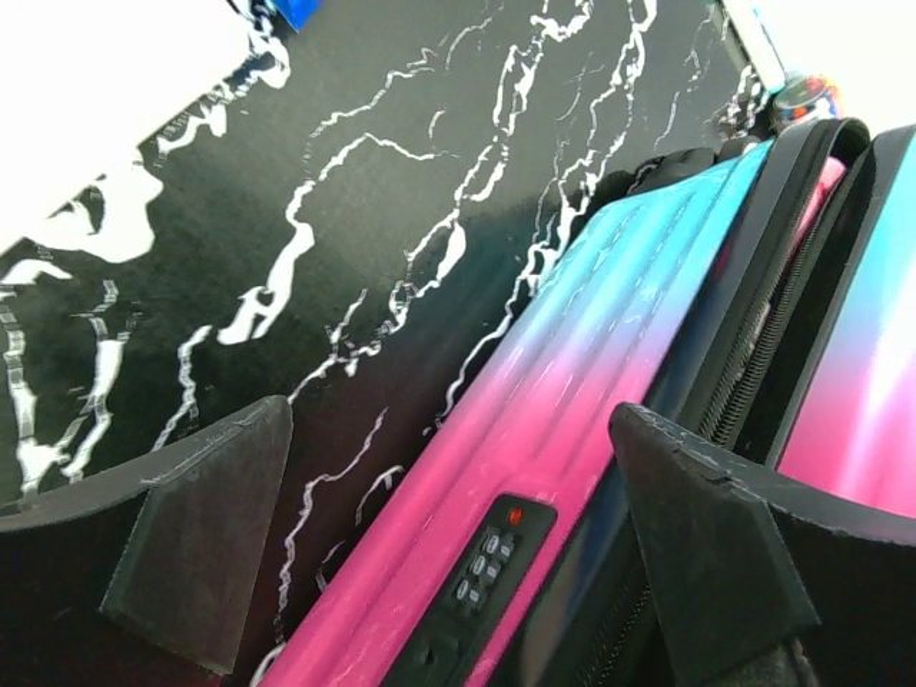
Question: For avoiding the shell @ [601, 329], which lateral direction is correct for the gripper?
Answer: Left.

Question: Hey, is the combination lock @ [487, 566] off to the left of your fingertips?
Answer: Nope.

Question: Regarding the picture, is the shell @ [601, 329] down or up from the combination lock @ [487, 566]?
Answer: Up.

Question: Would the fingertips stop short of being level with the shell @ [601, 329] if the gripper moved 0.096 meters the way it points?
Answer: Nope.

